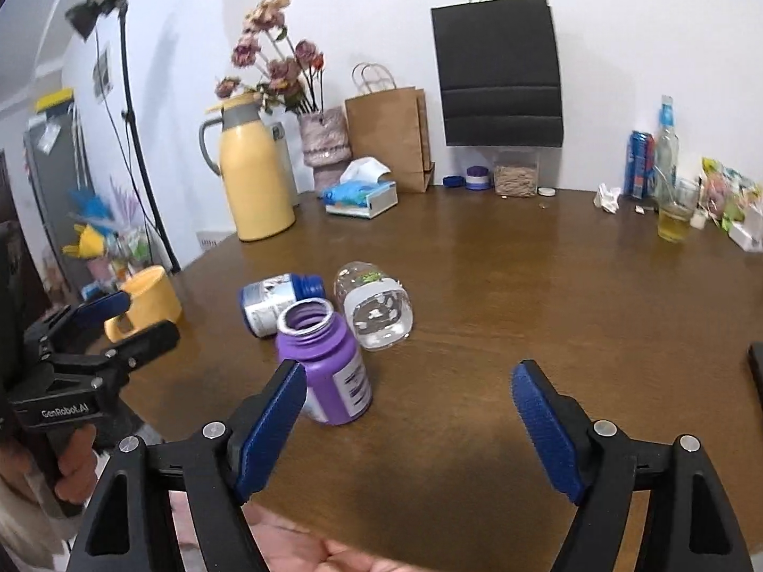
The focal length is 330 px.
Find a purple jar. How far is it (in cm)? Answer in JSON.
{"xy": [315, 337], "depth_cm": 21.4}
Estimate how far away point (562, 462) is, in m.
0.07
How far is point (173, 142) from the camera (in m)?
1.08
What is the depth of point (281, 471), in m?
0.21
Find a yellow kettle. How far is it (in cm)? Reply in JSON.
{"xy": [250, 171], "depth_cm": 58.3}
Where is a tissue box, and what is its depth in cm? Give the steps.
Location: (380, 200)
Edges: (338, 214), (397, 194)
Size in the image = √((397 - 338)² + (214 - 194)²) = 62 px
Actual size ≈ 13.3 cm
Distance = focal length · actual size / size in the image = 330 · 13.3 / 62 = 70.8 cm
